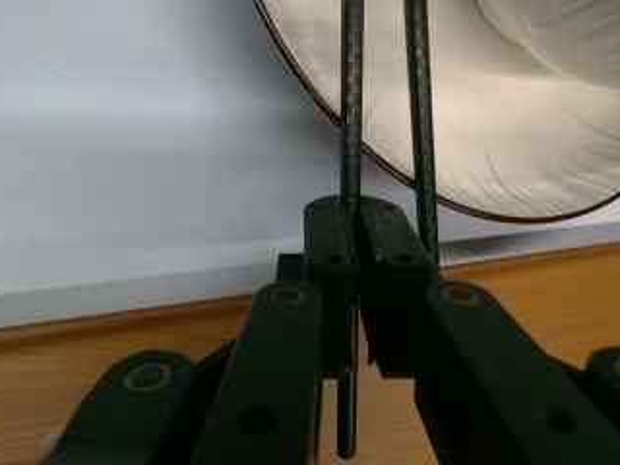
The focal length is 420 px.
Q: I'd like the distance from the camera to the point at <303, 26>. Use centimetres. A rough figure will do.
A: It's 12 centimetres away.
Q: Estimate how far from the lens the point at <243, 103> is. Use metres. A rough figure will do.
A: Its depth is about 0.12 metres.
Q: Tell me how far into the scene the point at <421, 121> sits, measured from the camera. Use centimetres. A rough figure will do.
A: Around 9 centimetres.
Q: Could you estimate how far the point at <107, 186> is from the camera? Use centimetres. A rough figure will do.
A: Roughly 11 centimetres.
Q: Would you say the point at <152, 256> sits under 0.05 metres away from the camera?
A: No
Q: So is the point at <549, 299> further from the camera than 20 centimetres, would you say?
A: No
